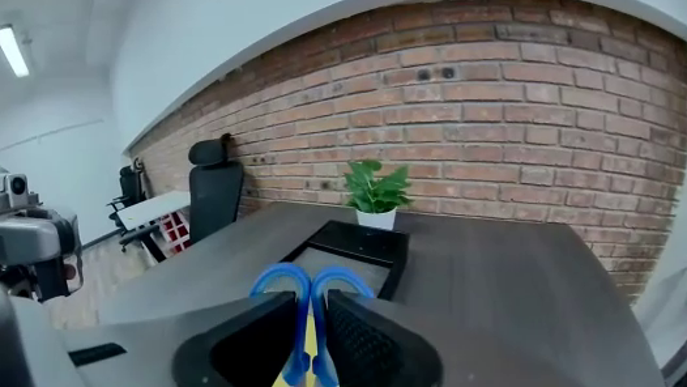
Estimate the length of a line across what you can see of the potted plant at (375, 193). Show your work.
True size ≈ 13.5 cm
Edge pixels: (349, 189), (407, 199)
Apparent size = √((407 - 349)² + (199 - 189)²) = 59 px
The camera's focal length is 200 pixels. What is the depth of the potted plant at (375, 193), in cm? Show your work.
Depth = focal length · true size / apparent size = 200 · 13.5 / 59 = 45.8 cm
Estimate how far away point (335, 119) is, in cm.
65.9
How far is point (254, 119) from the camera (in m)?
0.858
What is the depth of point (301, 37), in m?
0.607
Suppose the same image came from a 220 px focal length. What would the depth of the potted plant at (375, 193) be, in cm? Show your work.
Depth = focal length · true size / apparent size = 220 · 13.5 / 59 = 50.3 cm
